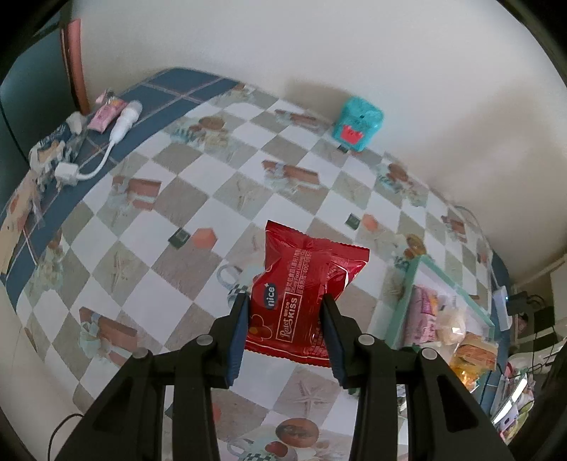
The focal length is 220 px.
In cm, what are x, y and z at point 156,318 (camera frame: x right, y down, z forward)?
(-13.7, 8.0, 19.7)

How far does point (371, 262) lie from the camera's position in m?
0.290

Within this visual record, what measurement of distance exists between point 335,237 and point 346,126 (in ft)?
0.745

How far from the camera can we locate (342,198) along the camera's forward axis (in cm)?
32.8

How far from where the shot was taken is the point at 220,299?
0.225m

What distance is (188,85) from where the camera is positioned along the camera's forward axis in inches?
15.47

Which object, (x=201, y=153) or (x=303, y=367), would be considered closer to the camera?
(x=303, y=367)

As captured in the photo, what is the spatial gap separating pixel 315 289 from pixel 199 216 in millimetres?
203

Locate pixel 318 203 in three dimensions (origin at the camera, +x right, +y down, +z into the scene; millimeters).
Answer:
(53, -59, 312)

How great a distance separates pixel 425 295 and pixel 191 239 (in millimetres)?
314

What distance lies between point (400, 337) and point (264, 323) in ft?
0.767

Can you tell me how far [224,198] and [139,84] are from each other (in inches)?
19.43

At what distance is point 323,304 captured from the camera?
0.104 meters

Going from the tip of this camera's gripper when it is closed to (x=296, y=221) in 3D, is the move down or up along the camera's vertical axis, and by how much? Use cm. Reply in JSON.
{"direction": "up", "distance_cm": 6.5}

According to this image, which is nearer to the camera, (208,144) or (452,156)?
(208,144)

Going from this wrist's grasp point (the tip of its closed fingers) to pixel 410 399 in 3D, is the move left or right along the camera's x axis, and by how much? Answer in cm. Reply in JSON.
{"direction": "right", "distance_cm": 4.7}

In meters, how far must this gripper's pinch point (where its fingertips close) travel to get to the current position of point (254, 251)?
0.134

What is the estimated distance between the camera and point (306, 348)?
104 mm

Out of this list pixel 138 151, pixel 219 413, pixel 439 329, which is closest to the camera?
pixel 219 413

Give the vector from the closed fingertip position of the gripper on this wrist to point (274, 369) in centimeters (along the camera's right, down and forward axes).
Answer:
(-0.9, 9.9, 7.5)

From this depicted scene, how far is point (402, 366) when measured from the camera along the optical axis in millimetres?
64

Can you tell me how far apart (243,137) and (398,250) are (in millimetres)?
318

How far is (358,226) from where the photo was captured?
311mm

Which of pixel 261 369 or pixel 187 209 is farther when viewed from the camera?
pixel 187 209

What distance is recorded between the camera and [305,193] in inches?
12.38

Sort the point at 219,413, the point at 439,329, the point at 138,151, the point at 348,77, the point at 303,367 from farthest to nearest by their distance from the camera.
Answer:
the point at 348,77 > the point at 138,151 > the point at 439,329 > the point at 303,367 > the point at 219,413

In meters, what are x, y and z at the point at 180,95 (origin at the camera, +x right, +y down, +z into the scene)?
(-0.232, -0.336, 0.368)
